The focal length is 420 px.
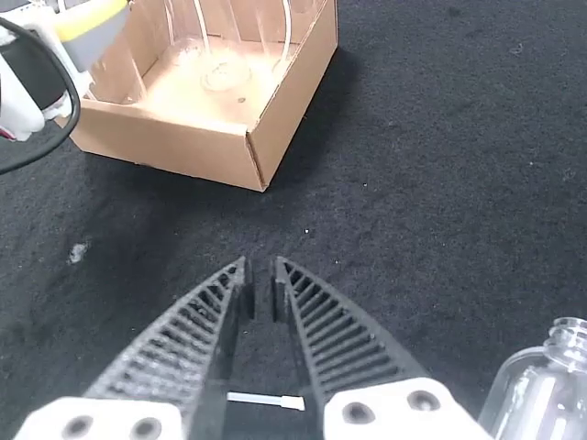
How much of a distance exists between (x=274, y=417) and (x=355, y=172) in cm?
14.4

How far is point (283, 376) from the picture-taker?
0.647 ft

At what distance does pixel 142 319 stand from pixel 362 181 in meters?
0.149

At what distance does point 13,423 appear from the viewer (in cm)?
20.7

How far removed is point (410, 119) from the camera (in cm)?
27.4

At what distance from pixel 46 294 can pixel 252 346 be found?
0.133m

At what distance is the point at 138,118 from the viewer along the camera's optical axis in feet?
0.827

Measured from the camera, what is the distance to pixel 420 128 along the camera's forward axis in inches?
10.53

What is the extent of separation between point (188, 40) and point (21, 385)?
0.296 m

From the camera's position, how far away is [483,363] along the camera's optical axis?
185 millimetres

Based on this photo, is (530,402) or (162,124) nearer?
(530,402)

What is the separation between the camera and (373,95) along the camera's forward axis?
11.53 inches

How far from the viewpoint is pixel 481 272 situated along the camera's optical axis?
0.208m

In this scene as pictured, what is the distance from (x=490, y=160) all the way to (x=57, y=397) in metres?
0.268

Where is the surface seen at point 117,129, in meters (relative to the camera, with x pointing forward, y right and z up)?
(0.270, -0.110, 0.055)

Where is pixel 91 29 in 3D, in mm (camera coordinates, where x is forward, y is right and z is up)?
(212, -100, 94)

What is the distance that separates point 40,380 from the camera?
21.8cm

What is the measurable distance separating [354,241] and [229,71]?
0.192 m

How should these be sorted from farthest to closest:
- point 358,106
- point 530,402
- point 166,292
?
point 358,106 > point 166,292 > point 530,402

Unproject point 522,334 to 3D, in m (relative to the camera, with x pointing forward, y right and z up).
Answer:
(0.189, 0.106, -0.054)

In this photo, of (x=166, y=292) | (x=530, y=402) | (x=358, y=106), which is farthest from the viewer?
(x=358, y=106)

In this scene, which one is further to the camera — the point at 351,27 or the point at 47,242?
the point at 351,27

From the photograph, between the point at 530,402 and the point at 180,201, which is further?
the point at 180,201
